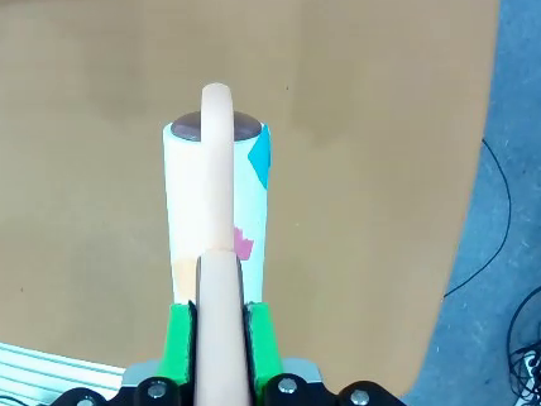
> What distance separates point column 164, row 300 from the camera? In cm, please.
Roughly 46.4 centimetres.
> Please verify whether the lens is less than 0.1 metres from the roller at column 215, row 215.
No.
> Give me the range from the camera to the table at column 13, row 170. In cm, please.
Looks like 42.8 centimetres.
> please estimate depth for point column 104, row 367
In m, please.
0.574 metres, roughly.
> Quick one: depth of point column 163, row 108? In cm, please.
It's 41.4 centimetres away.
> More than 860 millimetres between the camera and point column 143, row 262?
No.
